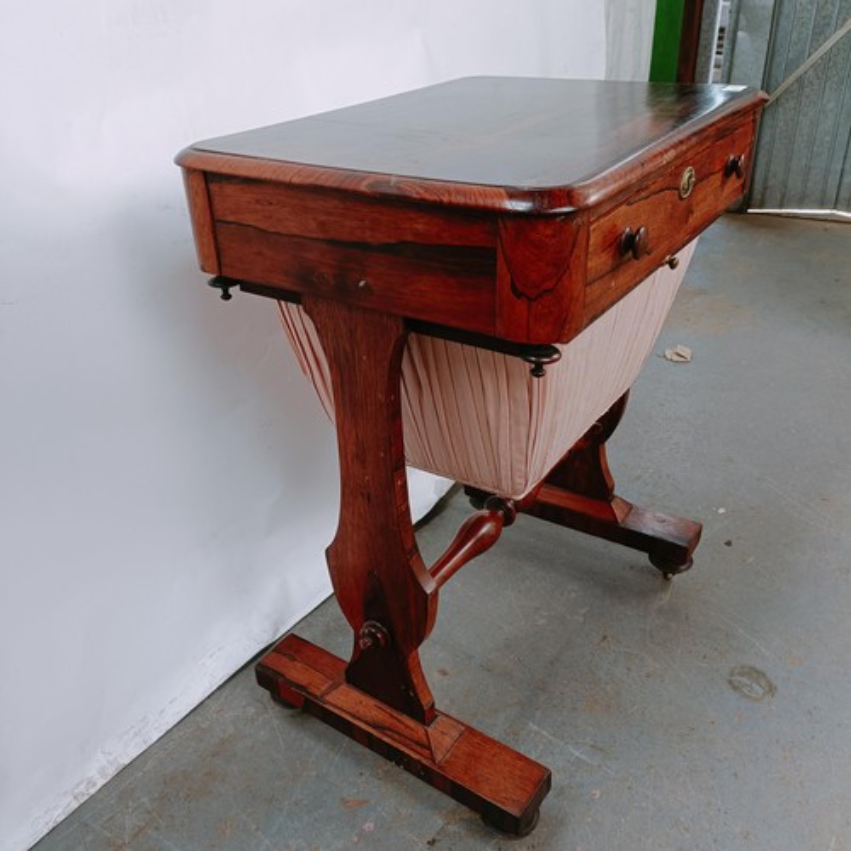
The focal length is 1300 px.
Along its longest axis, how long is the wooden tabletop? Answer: I'd put the wooden tabletop at 0.55m.
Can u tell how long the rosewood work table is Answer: About 0.69m.
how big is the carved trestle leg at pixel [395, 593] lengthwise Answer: Approximately 0.62m.
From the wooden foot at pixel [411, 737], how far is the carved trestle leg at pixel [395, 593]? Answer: ~0.20m
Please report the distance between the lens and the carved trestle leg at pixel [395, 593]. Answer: It's roughly 1.44m from the lens.
